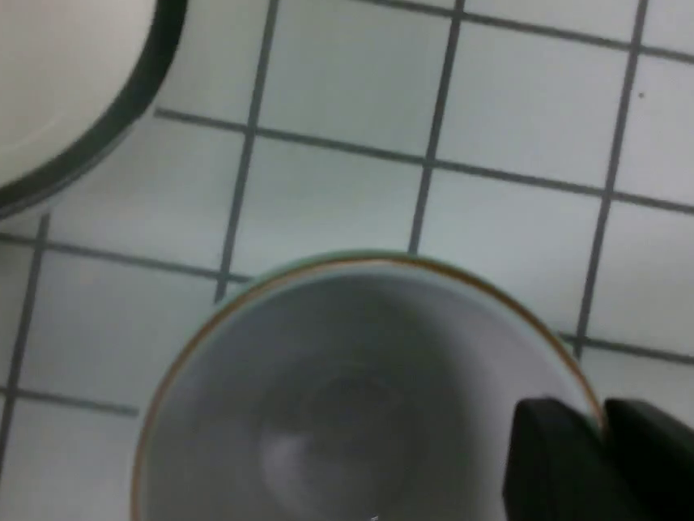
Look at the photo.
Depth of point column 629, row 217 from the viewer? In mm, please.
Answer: Around 193 millimetres.
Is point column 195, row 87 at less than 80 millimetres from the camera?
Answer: No.
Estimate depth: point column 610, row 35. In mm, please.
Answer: Around 193 millimetres.
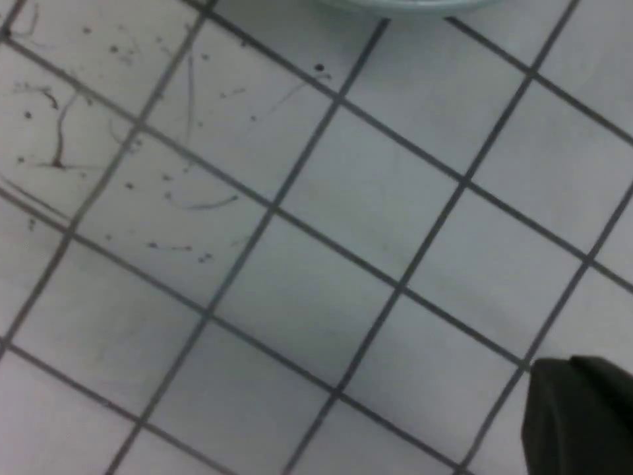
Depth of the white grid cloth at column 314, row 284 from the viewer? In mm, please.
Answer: Around 190 millimetres.
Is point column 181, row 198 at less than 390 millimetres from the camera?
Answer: Yes.
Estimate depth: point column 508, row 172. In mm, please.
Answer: Around 190 millimetres.
